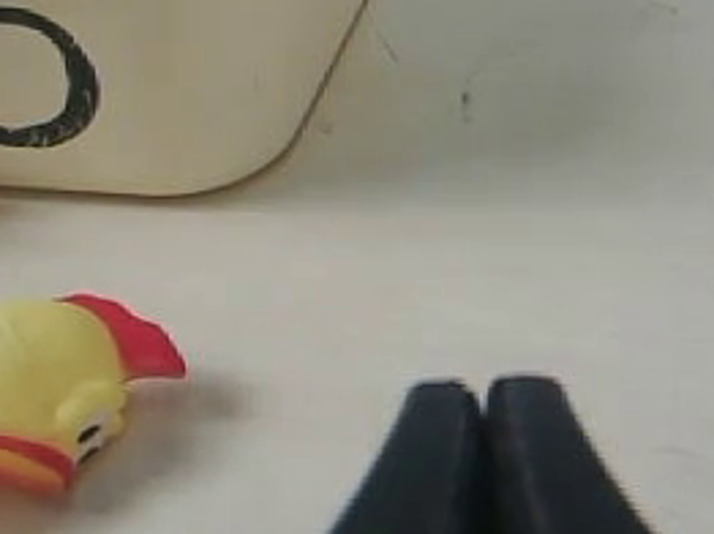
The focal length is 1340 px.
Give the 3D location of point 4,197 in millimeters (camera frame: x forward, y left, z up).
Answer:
(509, 129, 26)

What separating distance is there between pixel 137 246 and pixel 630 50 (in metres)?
0.227

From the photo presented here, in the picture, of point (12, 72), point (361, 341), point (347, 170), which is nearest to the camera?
point (361, 341)

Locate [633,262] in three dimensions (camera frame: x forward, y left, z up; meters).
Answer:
(0.447, -0.093, 0.001)

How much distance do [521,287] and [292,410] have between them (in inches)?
3.46

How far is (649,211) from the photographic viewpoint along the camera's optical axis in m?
0.470

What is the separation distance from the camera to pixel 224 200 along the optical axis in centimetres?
49.7

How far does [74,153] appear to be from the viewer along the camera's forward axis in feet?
1.590

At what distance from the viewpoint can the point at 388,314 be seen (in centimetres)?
43.6

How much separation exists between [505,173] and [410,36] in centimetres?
11.9

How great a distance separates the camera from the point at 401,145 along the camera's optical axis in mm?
516

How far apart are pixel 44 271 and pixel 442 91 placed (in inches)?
6.90

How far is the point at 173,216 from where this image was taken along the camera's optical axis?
49.0 cm

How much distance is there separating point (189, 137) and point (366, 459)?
146 millimetres

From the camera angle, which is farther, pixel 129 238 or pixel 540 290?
pixel 129 238

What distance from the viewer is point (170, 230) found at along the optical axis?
48.4 cm

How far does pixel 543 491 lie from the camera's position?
0.095 m

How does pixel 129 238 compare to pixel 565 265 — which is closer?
pixel 565 265

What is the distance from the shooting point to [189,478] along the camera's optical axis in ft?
1.275

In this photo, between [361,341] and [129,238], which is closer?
[361,341]

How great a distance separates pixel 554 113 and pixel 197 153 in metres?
0.144

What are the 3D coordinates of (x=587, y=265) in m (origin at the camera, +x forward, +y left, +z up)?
(0.448, -0.077, 0.000)

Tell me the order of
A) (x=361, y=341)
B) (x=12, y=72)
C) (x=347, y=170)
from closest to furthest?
(x=361, y=341) → (x=12, y=72) → (x=347, y=170)
